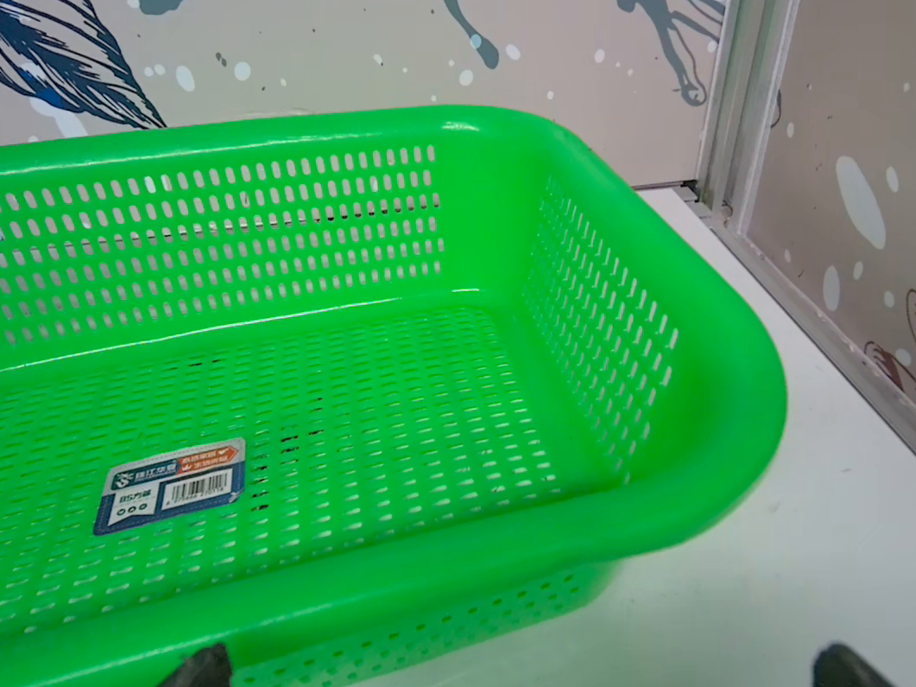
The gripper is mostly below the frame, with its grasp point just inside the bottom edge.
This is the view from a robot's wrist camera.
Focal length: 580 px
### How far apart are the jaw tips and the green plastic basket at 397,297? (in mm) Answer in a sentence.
The separation between the fingertips and the green plastic basket at 397,297 measures 264 mm.

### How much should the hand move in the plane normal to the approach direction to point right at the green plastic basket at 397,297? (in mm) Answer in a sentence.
Move the gripper 75 mm to the left and 41 mm down.

